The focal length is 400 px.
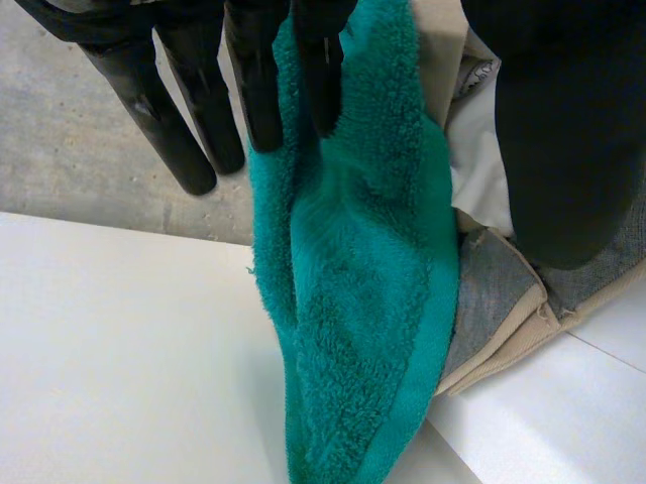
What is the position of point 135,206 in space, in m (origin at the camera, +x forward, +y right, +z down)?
(0.435, -0.207, -0.043)

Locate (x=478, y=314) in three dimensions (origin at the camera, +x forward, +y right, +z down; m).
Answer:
(0.145, 0.057, 0.025)

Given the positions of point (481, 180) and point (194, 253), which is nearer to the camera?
point (481, 180)

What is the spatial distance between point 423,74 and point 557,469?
14.7cm

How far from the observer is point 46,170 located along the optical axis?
398 mm

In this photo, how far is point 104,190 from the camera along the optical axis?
0.42m

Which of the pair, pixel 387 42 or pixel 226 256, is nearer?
pixel 387 42

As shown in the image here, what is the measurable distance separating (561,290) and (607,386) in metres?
0.03

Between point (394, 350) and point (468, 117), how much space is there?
0.10m

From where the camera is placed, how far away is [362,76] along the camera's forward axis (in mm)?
145

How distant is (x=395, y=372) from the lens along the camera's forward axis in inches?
6.15

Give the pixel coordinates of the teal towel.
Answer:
(353, 304)

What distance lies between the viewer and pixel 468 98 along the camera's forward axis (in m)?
0.16

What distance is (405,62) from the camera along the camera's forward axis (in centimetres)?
14.4

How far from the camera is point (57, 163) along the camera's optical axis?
1.308 ft

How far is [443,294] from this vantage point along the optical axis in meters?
0.16

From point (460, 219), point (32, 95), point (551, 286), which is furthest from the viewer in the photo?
point (32, 95)
